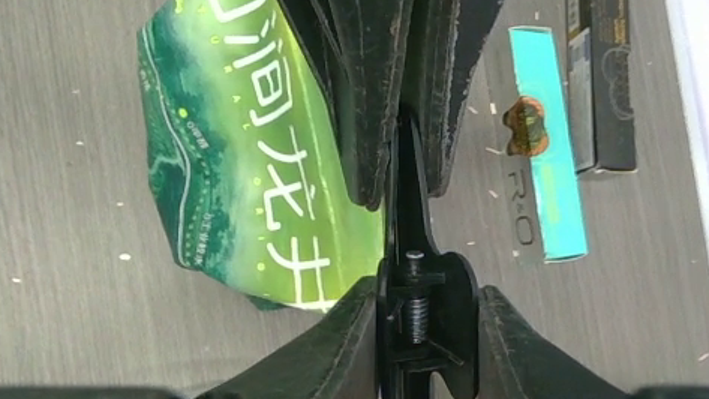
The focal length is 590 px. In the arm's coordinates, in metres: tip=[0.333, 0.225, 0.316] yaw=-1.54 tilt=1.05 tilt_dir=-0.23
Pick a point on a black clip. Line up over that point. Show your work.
Black clip: at (427, 306)
Going straight down, the gripper lands at: (427, 293)
Error right in the image ~ -0.004 m
Error up in the image ~ -0.003 m
Image right, in the arm's axes = (cos(yaw), sin(yaw)) = (cos(-1.54), sin(-1.54)) = (0.031, -1.000)
Image up, in the arm's axes = (-sin(yaw), cos(yaw)) = (1.000, 0.031)
Move = error right * image right + error up * image up = -0.004 * (0.031, -1.000) + (-0.003) * (1.000, 0.031) = (-0.003, 0.004) m
New position = tip + move = (0.333, 0.225) + (-0.003, 0.004) = (0.330, 0.229) m
Distance to move = sqrt((-0.003)**2 + 0.004**2) = 0.005 m
Lined up before the move (within 0.02 m)? 0.005 < 0.02, so yes
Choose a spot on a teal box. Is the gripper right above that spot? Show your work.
Teal box: at (544, 207)
Going straight down, the gripper lands at: (427, 293)
Error right in the image ~ 0.202 m
Error up in the image ~ 0.068 m
Image right, in the arm's axes = (cos(yaw), sin(yaw)) = (cos(-1.54), sin(-1.54)) = (0.031, -1.000)
Image up, in the arm's axes = (-sin(yaw), cos(yaw)) = (1.000, 0.031)
Move = error right * image right + error up * image up = 0.202 * (0.031, -1.000) + 0.068 * (1.000, 0.031) = (0.074, -0.200) m
New position = tip + move = (0.333, 0.225) + (0.074, -0.200) = (0.407, 0.025) m
Distance to move = sqrt(0.074**2 + (-0.200)**2) = 0.213 m
Lined up (within 0.02 m)? 0.213 >= 0.02, so no
